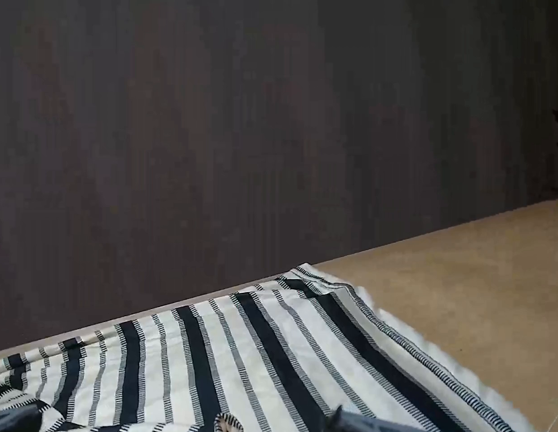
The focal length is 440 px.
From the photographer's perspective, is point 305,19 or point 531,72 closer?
point 305,19

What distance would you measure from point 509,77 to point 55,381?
43.68 inches

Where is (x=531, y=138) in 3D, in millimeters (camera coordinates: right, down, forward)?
(592, -187, 1081)

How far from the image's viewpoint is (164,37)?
88.6cm

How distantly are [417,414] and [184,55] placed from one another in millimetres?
843

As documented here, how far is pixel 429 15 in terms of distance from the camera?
99.1 cm

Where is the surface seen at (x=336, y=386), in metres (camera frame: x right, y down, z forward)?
(0.038, 0.101, 0.260)

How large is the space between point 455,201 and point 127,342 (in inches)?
35.41

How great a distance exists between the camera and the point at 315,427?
22.8cm

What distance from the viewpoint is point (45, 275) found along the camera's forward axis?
912 millimetres

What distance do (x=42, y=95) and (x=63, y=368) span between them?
0.713 metres

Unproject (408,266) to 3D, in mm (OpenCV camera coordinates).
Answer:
(122, 45, 425)

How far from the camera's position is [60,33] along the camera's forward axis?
84.1 cm

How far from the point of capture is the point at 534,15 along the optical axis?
1040 millimetres

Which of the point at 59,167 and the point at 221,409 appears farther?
the point at 59,167

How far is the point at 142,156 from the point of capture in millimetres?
913

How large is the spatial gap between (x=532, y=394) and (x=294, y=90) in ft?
2.680

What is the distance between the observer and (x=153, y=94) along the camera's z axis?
0.899 metres

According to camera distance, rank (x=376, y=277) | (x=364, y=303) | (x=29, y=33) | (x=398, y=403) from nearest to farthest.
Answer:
(x=398, y=403), (x=364, y=303), (x=376, y=277), (x=29, y=33)

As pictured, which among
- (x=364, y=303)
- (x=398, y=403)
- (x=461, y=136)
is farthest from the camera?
(x=461, y=136)

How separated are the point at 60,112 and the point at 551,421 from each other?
3.068 feet

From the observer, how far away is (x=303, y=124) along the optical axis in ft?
3.186
